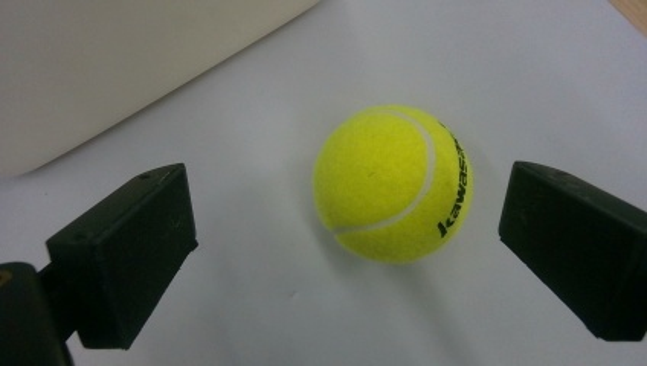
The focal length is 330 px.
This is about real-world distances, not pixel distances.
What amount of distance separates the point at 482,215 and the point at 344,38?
0.130m

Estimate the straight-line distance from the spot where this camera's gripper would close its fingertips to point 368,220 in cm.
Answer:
1.4

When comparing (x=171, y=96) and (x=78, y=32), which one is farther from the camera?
(x=171, y=96)

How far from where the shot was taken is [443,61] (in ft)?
0.641

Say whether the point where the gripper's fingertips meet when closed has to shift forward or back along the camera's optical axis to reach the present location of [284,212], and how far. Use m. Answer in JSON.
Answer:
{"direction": "forward", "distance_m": 0.066}

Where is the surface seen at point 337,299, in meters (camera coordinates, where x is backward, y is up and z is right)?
(-0.167, -0.059, 0.008)

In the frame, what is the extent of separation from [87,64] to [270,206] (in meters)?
0.104

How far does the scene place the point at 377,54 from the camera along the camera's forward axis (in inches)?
7.81

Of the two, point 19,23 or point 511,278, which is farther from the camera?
point 511,278

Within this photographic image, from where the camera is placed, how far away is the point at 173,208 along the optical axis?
3.26 inches

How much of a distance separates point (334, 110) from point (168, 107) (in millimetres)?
99

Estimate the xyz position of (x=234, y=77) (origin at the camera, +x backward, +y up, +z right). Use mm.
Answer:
(-199, 64, -53)

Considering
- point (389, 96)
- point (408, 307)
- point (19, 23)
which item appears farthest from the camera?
point (389, 96)

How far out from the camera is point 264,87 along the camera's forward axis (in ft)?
0.644

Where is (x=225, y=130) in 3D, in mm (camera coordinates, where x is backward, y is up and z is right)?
(-191, 31, -56)

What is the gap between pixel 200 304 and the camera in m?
0.170

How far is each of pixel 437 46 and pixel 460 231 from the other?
0.362 ft

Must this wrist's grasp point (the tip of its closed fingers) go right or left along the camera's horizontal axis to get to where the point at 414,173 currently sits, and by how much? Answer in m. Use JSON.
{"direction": "right", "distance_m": 0.023}

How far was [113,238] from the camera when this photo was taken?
0.062 meters

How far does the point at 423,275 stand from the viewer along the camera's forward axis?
0.552 feet

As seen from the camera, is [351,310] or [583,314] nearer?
[583,314]

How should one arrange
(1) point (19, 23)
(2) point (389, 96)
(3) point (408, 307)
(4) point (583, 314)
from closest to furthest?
1. (4) point (583, 314)
2. (1) point (19, 23)
3. (3) point (408, 307)
4. (2) point (389, 96)

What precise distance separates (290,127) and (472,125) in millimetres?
103

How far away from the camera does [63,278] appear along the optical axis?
0.059 m

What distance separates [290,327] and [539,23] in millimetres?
227

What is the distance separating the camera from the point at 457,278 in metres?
0.167

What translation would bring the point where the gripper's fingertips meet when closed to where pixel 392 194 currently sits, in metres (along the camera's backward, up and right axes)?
(-0.005, 0.004, 0.016)
